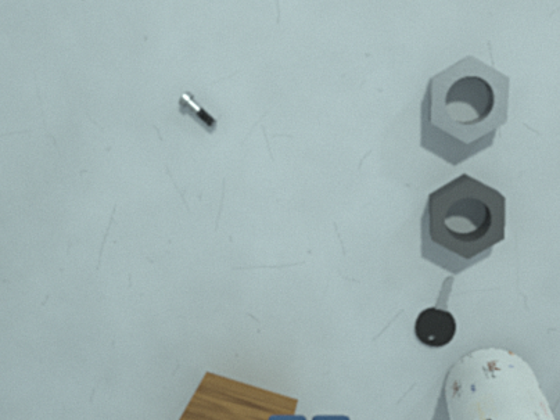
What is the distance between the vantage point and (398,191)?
1.265 feet

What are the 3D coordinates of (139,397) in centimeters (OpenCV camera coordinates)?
(-9.2, 12.3, 43.7)

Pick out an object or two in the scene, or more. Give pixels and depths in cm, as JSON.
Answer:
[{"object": "bolt", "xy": [196, 108], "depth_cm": 38.5}, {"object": "nut", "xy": [473, 237], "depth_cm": 37.1}, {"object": "key", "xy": [437, 319], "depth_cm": 39.4}]

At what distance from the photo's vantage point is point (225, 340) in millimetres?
420

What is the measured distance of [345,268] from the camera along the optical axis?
0.399 meters

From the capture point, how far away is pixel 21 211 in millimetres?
422

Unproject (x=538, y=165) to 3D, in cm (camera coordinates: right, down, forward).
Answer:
(14.2, -2.4, 37.1)

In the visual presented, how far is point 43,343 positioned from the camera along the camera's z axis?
439 mm

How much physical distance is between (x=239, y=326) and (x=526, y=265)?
175 millimetres

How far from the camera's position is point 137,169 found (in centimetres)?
40.5

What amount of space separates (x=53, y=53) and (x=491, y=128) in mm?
249

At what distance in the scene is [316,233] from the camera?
15.64 inches

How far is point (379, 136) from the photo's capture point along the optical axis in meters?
0.381
